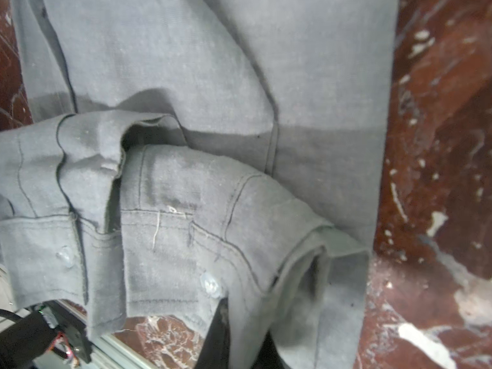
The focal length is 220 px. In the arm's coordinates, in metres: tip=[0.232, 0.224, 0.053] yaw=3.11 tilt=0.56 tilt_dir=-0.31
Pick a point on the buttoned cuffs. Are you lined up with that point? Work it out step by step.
Buttoned cuffs: at (169, 230)
Going straight down, the gripper lands at: (270, 252)
Offset right in the image ≈ -0.037 m
Offset up in the image ≈ 0.025 m
Image right, in the arm's axes = (cos(yaw), sin(yaw)) = (cos(3.11), sin(3.11)) = (-1.000, 0.032)
Image up, in the arm's axes = (-sin(yaw), cos(yaw)) = (-0.032, -1.000)
Move = offset right * image right + offset up * image up = -0.037 * (-1.000, 0.032) + 0.025 * (-0.032, -1.000) = (0.036, -0.026) m
New position = tip + move = (0.232, 0.224) + (0.036, -0.026) = (0.268, 0.198) m
Distance to move = sqrt(0.036^2 + (-0.026)^2) = 0.044 m
Lined up (within 0.02 m)? 0.044 >= 0.02, so no
